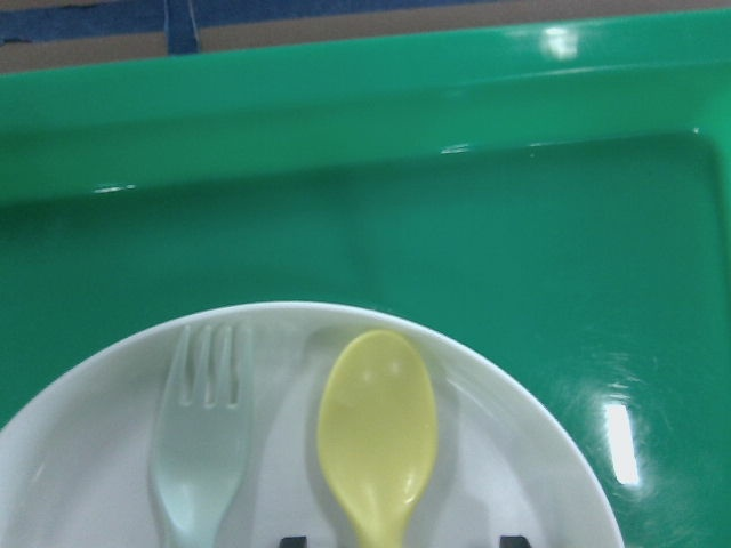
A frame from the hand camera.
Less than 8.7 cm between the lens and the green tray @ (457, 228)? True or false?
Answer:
false
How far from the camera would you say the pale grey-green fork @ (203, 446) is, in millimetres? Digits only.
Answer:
154
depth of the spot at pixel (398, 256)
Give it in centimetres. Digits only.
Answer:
16.1
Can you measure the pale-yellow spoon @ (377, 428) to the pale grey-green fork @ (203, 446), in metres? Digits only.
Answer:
0.051
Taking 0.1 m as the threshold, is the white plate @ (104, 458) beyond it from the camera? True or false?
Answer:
true
